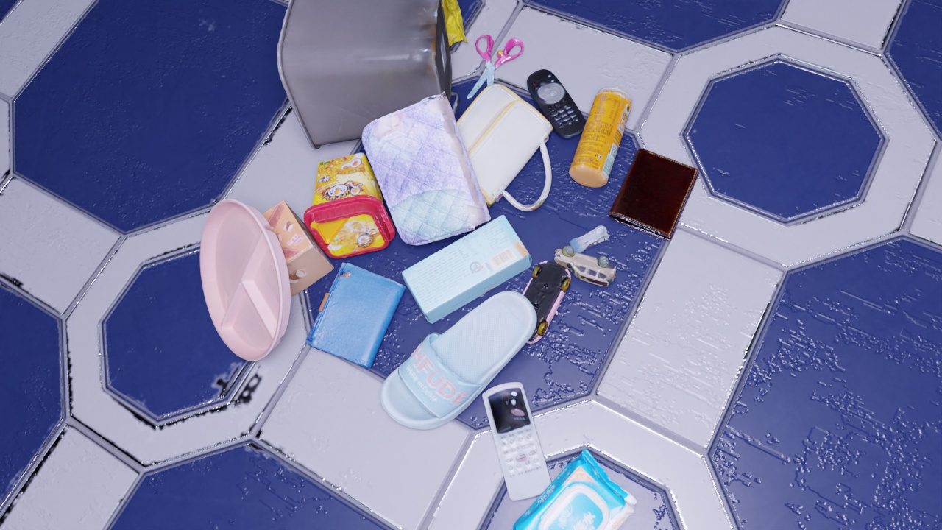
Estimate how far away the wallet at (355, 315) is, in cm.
97.6
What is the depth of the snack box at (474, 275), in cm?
96.7
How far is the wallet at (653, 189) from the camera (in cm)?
98.3
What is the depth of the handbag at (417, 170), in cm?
96.8
